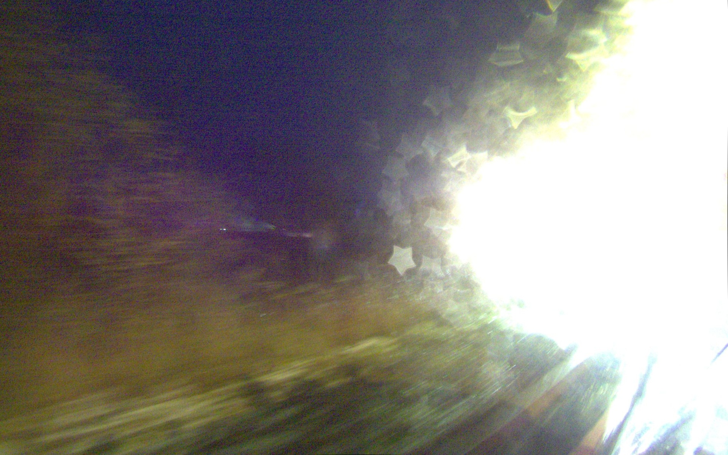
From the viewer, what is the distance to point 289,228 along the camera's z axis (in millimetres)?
31028

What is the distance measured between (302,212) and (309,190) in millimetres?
1828

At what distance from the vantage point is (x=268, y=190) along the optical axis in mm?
53285

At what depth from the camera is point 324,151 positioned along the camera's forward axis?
61232 millimetres

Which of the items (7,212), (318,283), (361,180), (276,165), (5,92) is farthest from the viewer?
(361,180)

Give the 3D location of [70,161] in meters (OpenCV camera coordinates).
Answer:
(-4.03, -0.82, 5.25)

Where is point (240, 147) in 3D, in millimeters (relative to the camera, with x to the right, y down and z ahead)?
(-3549, -2176, 11298)

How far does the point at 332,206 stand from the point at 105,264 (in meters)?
24.1

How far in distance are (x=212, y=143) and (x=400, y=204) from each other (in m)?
15.3

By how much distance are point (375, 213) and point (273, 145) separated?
20.1 meters

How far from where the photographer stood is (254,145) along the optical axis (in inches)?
1887

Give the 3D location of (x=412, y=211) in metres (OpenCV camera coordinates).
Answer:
(3.50, -0.78, 24.82)

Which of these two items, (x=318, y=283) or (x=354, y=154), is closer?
(x=318, y=283)

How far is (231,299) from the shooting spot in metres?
34.9

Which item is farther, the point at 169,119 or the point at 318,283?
the point at 318,283

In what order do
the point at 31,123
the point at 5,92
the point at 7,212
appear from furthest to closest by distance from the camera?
the point at 31,123, the point at 5,92, the point at 7,212

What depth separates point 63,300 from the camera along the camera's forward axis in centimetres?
535

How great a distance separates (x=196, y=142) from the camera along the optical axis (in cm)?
950

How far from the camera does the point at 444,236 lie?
24980 mm

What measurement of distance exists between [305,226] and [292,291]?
5663 millimetres

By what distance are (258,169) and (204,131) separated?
43.8 meters

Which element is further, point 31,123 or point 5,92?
point 31,123

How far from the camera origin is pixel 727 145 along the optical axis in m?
45.7
